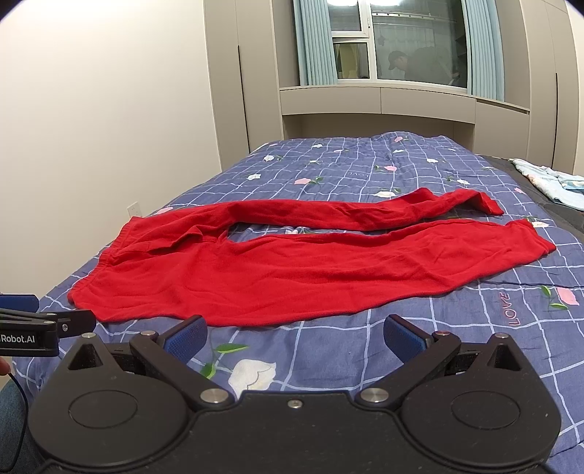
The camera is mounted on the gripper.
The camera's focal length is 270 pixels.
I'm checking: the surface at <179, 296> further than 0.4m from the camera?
No
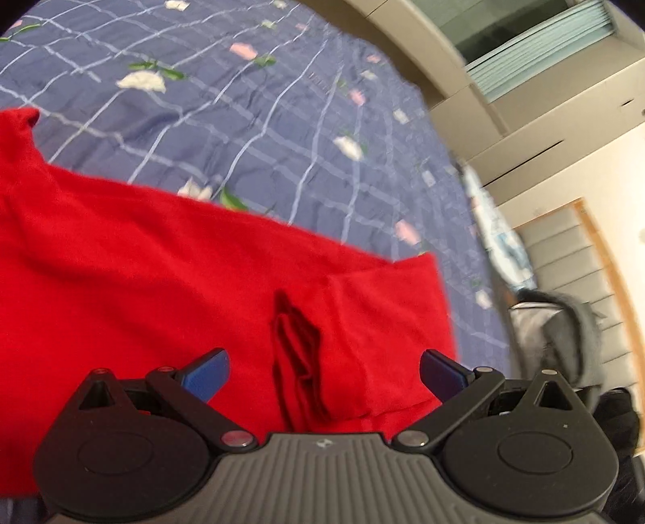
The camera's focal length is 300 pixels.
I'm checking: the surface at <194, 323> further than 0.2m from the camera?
No
